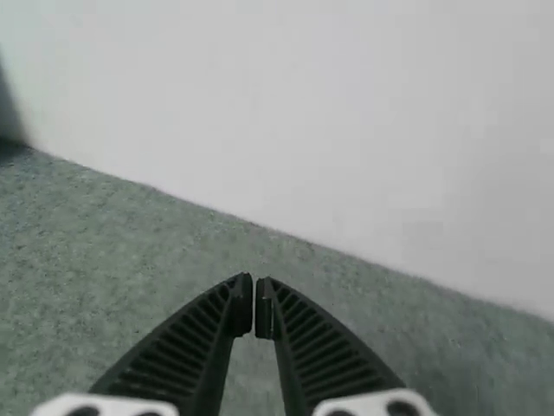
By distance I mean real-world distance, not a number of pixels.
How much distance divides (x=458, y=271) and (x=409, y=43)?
0.718 feet

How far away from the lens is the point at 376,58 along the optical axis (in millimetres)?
289

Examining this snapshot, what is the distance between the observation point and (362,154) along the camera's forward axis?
0.339m

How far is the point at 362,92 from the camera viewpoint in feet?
1.008

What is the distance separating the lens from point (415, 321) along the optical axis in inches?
14.24

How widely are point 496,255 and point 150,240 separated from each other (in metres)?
0.331

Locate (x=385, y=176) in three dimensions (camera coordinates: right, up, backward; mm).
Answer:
(88, 28, -343)

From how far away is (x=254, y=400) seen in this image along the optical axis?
0.988 ft

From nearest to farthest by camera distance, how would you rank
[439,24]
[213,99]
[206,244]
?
[439,24]
[213,99]
[206,244]

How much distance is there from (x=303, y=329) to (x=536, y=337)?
1.175ft

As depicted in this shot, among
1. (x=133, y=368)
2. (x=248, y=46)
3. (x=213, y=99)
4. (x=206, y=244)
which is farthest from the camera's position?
(x=206, y=244)

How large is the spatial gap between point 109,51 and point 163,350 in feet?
1.199

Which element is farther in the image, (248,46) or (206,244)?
(206,244)

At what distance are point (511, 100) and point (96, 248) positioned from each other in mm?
379

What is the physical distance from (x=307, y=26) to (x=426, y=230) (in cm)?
20.6

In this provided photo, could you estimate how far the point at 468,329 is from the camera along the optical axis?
36.1cm

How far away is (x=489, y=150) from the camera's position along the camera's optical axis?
29.9 cm

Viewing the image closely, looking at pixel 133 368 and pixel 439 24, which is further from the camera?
pixel 439 24

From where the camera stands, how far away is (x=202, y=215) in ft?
1.412

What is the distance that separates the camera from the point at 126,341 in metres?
0.324

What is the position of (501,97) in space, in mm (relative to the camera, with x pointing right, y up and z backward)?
(151, 78, -275)

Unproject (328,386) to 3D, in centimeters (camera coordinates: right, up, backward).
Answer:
(0.9, -3.7, -8.0)
